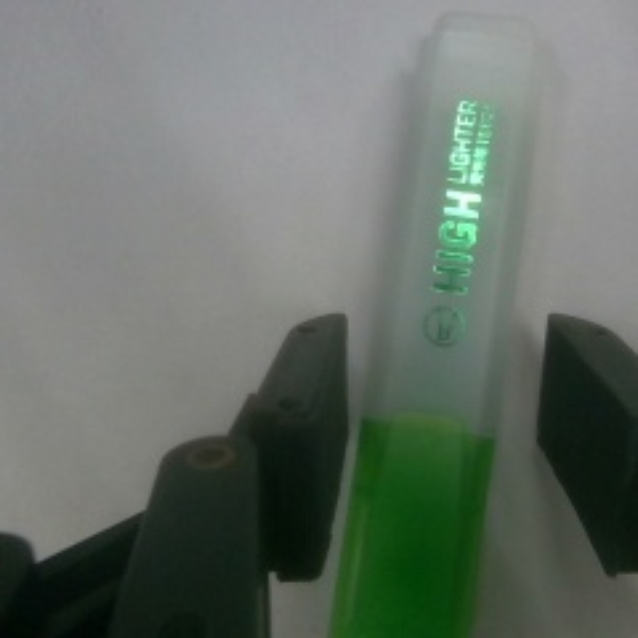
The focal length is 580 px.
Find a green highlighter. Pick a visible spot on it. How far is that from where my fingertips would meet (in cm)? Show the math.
Where the fingertips would meet: at (438, 353), depth ~ 11.2 cm
Green highlighter: at (429, 413), depth ~ 10.0 cm
Forward = object depth - fingertip depth = 10.0 - 11.2 = -1.2 cm
Right of the fingertips ~ -0.2 cm
Down from the fingertips ~ 1.0 cm
Straight-line distance = sqrt(forward**2 + right**2 + down**2) = sqrt((-1.2)**2 + (-0.2)**2 + 1.0**2) = 1.6 cm
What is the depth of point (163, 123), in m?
0.127
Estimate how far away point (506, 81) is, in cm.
10.9
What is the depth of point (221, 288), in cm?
12.0
